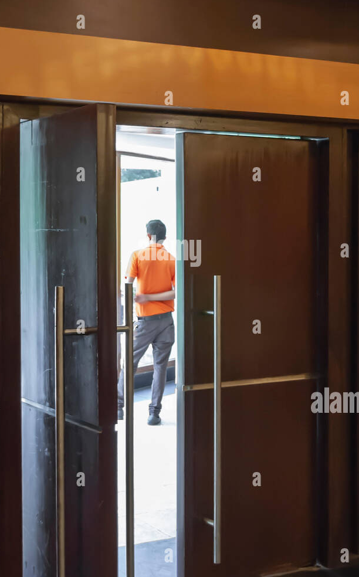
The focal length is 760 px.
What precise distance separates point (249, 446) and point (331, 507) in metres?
0.51

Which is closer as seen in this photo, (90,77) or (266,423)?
(90,77)

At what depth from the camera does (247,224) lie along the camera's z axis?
10.6 ft

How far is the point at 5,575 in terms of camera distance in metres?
2.69

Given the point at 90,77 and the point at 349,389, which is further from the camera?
the point at 349,389

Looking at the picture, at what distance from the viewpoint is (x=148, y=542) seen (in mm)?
3728

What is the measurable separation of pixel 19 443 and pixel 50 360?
32 centimetres

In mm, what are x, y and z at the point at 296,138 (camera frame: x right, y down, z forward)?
(517, -663, 3340)

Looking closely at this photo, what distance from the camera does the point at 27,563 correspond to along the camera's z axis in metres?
2.82

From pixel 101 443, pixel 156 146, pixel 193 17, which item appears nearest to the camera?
pixel 101 443

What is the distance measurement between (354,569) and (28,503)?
5.13 ft

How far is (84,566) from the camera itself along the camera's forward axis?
2.53m

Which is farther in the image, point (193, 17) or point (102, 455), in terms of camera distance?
point (193, 17)

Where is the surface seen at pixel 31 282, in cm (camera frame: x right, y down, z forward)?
(-54, -2, 275)

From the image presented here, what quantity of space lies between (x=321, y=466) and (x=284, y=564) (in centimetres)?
47

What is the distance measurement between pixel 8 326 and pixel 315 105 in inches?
63.4

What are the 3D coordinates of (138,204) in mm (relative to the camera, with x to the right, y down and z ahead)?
(-422, -853, 7688)

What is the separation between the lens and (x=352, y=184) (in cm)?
347

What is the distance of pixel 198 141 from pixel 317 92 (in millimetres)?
588

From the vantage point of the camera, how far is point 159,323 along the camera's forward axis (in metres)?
5.60

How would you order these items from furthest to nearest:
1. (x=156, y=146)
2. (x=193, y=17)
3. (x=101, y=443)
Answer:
(x=156, y=146)
(x=193, y=17)
(x=101, y=443)

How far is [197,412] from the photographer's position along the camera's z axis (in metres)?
3.18

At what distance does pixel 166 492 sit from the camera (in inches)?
175
